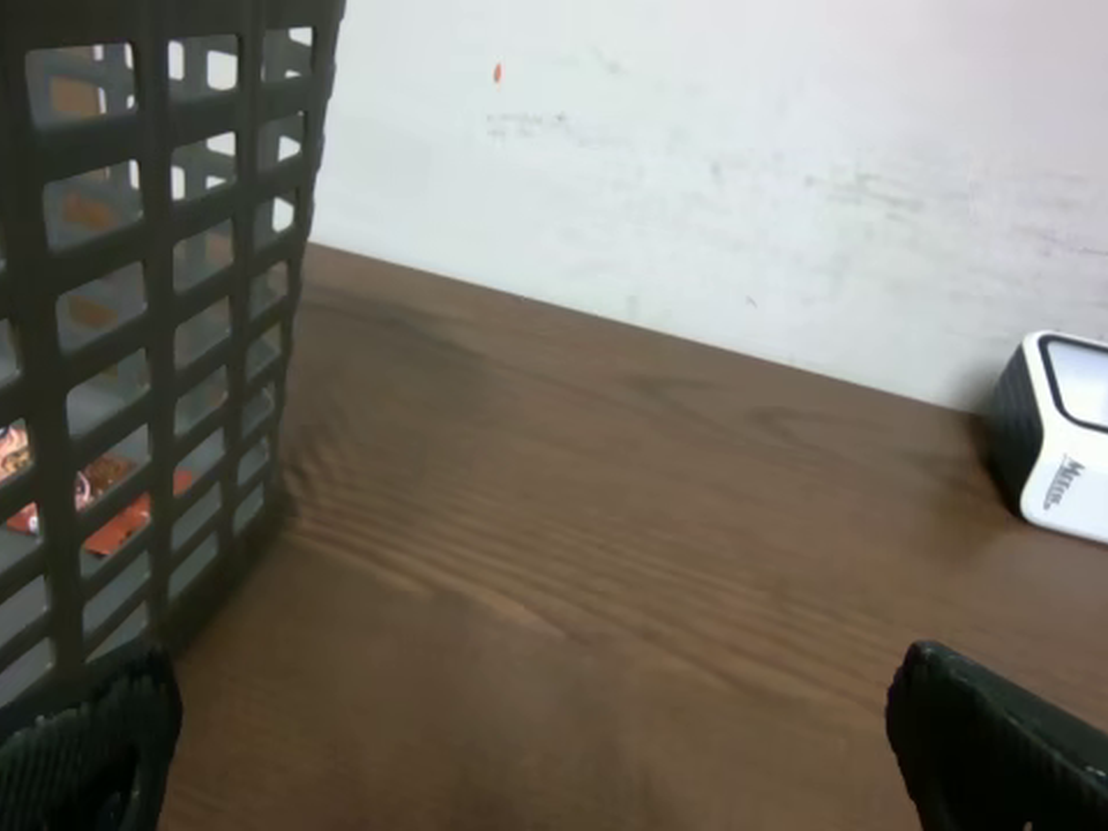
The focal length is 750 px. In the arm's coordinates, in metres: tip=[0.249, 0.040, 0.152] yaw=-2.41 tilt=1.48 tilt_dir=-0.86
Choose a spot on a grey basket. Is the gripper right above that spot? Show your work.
Grey basket: at (45, 292)
Where the gripper would land: below the picture
Error right in the picture ≈ -0.095 m
Error up in the picture ≈ 0.071 m
Picture right, in the arm's axes = (cos(yaw), sin(yaw)) = (cos(-2.41), sin(-2.41)) = (-0.744, -0.668)
Picture up, in the arm's axes = (-sin(yaw), cos(yaw)) = (0.668, -0.744)
Move = error right × picture right + error up × picture up = -0.095 × (-0.744, -0.668) + 0.071 × (0.668, -0.744) = (0.118, 0.011) m
New position = tip + move = (0.249, 0.040) + (0.118, 0.011) = (0.367, 0.051) m
Length of the move = √(0.118² + 0.011²) = 0.119 m
Lined up (within 0.02 m)? 0.119 ≥ 0.02, so no
